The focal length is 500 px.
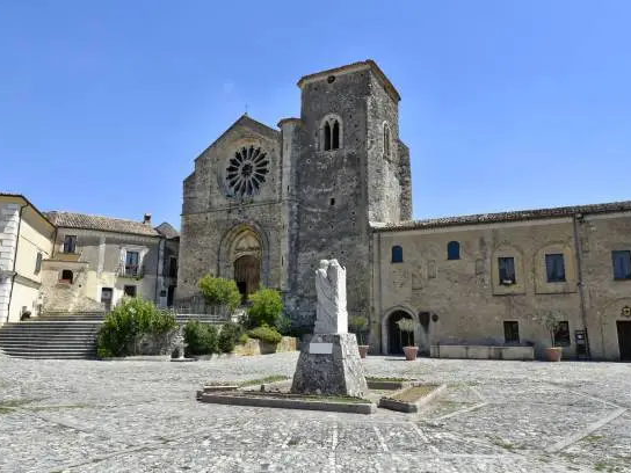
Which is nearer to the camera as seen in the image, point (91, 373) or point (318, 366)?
point (318, 366)

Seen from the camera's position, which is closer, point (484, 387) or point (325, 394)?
point (325, 394)

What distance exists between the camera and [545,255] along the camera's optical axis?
1041 inches

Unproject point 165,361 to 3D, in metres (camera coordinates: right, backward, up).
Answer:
(-6.45, -21.74, -5.36)

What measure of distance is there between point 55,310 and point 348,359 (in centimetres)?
2757

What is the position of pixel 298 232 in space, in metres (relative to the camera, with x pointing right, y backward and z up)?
(-1.13, -34.18, 0.28)

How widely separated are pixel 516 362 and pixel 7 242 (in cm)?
2593

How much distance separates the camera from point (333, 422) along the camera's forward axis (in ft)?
26.2

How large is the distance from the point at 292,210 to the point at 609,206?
18.8m

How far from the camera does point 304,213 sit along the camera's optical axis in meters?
34.4

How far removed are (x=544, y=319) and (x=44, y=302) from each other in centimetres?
2994

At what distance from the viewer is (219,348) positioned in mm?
24182

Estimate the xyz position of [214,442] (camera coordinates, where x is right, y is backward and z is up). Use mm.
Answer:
(-1330, -6618, -2702)

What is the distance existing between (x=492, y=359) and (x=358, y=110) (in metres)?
18.7

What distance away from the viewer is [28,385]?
41.3 feet

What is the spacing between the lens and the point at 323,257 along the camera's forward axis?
32.4 metres

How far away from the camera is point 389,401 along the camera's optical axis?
949 cm

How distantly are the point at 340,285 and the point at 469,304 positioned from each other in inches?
733

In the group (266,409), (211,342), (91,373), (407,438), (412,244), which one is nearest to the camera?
(407,438)

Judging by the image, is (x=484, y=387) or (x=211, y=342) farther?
(x=211, y=342)

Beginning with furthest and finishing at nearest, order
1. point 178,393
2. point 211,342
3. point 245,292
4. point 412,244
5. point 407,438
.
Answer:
point 245,292 > point 412,244 > point 211,342 > point 178,393 > point 407,438

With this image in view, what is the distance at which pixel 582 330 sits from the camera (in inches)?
981

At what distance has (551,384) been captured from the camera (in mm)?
13737
